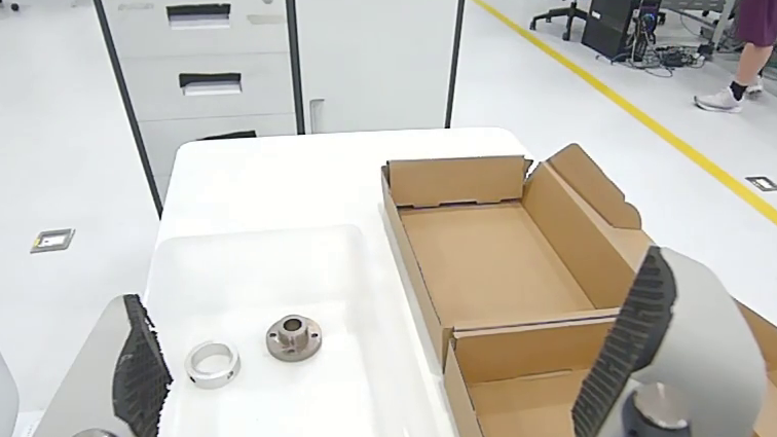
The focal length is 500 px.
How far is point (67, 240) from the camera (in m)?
1.643
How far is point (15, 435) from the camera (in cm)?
76.4
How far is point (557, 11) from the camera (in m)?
4.000
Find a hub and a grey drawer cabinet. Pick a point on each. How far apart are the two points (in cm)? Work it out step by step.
Hub: at (293, 336), depth ~ 48.8 cm
Grey drawer cabinet: at (278, 50), depth ~ 106.5 cm
Offset in the image plane ~ 55.2 cm
Depth offset = 106.5 - 48.8 = 57.7 cm
Straight-line distance = sqrt(offset in the image plane**2 + depth offset**2) = sqrt(55.2**2 + 57.7**2) = 79.9 cm
